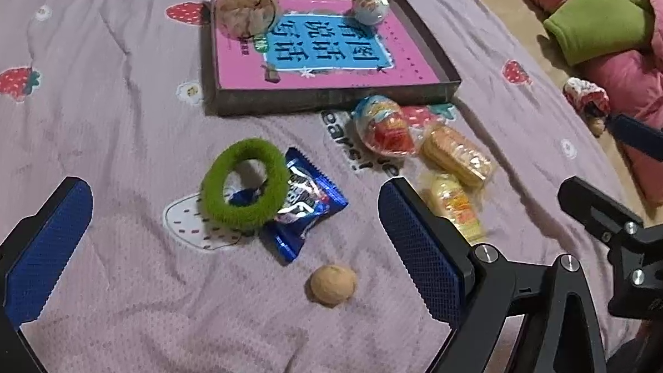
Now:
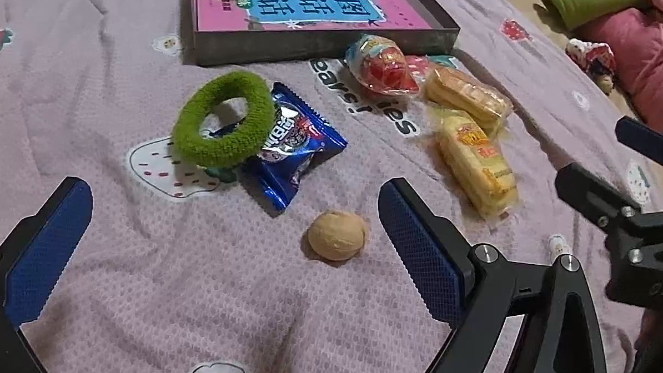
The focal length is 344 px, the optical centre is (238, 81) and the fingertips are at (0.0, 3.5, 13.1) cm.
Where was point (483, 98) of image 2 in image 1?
[471, 161]
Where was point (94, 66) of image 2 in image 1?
[123, 118]
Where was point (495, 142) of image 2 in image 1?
[476, 202]
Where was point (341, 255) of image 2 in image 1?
[335, 301]
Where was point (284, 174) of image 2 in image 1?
[294, 231]
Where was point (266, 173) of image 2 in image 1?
[279, 231]
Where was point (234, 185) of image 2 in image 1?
[253, 239]
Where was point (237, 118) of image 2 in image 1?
[257, 180]
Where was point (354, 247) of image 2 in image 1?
[345, 296]
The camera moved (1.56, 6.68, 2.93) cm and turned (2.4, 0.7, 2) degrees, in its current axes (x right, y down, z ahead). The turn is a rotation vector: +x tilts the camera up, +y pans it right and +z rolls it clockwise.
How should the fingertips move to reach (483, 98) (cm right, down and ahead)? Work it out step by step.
Same point in image 1: (471, 161)
Lens distortion: too large to triangulate
Estimated depth ≈ 24.1 cm
Right of the camera ≈ 21.2 cm
Down from the camera ≈ 1.5 cm
From the fingertips = (right, down, depth) - fingertips = (21.2, 1.5, 24.1) - (0.0, 3.5, 13.1) = (21.2, -2.0, 11.0) cm
Is that point where the fingertips would close? no
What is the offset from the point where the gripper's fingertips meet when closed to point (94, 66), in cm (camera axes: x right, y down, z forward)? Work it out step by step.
Same point in image 1: (123, 118)
Lens distortion: small
With the camera's turn undone = (123, 118) rotated by (-2.4, -0.7, -2) degrees = (119, 137)
Disparity in y = 137 - 66 = 71 px
Pixels from centre = 137 - 81 = 56 px
Depth = (focal length × move down - pixels from centre × move ahead) / disparity = (344 × 6.68 - 56 × 2.93) / 71 = (2297.92 - 164.08) / 71 = 2133.84 / 71 = 30.1 cm
Right of the camera ≈ -13.4 cm
Down from the camera ≈ -1.3 cm
From the fingertips = (right, down, depth) - fingertips = (-13.4, -1.3, 30.1) - (0.0, 3.5, 13.1) = (-13.4, -4.8, 17.0) cm
Is that point where the fingertips would close? no
